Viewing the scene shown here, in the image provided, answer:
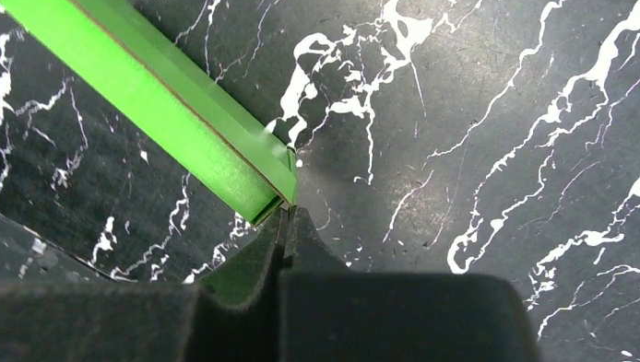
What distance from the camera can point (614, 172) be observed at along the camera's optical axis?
0.224 metres

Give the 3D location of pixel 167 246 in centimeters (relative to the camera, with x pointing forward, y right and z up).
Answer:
(26.7, -10.3, -4.4)

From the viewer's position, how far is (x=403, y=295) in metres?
0.033

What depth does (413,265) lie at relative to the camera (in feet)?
0.834

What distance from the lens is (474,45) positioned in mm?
209

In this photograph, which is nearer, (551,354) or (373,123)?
(373,123)

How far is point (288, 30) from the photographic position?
215mm

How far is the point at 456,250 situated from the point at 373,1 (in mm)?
153

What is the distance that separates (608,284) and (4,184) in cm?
39.4

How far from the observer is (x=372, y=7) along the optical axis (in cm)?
20.8

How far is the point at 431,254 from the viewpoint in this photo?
251mm

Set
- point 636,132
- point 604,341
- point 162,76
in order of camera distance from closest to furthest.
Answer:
point 162,76 < point 636,132 < point 604,341

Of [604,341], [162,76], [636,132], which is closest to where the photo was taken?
[162,76]

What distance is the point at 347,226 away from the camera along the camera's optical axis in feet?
0.819

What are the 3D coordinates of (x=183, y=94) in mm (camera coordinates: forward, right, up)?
(138, -48, 30)

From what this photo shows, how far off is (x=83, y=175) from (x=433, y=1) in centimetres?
23.6

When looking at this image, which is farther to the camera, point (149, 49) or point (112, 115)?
point (112, 115)

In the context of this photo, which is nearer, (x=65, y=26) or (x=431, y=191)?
(x=65, y=26)

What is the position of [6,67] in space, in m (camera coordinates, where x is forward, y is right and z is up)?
(0.236, -0.192, 0.070)

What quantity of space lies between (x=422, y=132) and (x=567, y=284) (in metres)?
0.132

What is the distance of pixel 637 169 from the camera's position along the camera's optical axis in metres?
0.223

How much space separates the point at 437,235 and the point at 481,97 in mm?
85

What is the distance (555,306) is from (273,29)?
24.0 centimetres
